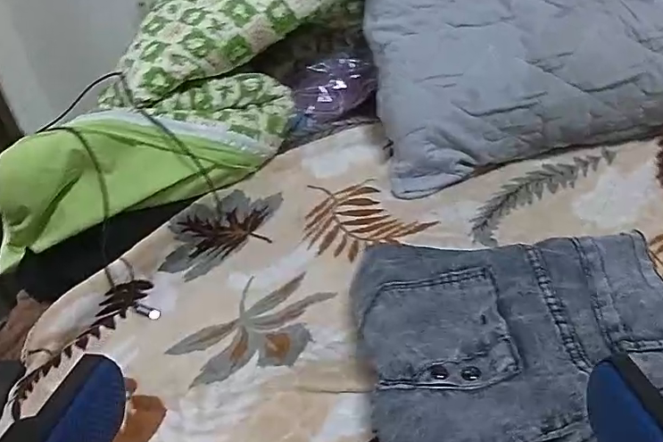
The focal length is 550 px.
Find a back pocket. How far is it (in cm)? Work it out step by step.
Pixel: (441, 330)
Opposite edges: (365, 349), (505, 322)
Apparent span = sqrt((505 - 365)^2 + (349 - 322)^2) = 143 px
True span ≈ 11.1 cm
Distance from the camera = focal length * true span / apparent span = 550 * 11.1 / 143 = 42.7 cm
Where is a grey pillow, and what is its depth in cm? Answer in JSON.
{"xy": [520, 32], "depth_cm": 64.4}
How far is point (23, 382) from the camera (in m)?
0.504
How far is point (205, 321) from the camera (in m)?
0.564
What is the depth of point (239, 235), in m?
0.683
